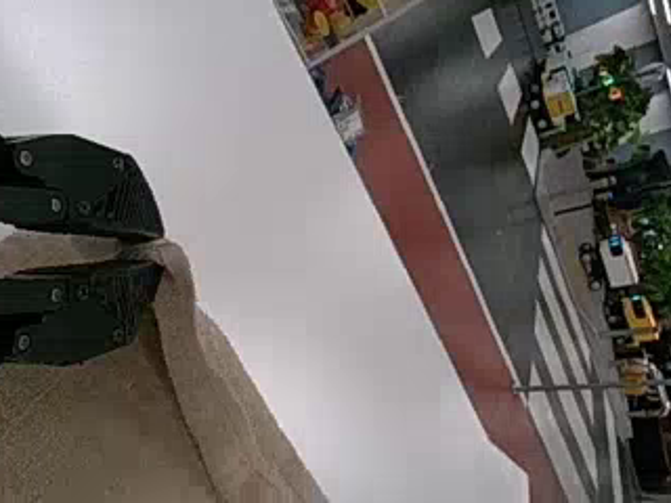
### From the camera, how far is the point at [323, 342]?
Roughly 0.43 m

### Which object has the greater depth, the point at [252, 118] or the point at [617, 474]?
The point at [617, 474]

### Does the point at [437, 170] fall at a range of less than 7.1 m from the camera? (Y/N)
Y

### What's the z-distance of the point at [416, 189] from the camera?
Roughly 2.86 m

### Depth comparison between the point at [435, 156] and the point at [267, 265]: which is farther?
The point at [435, 156]

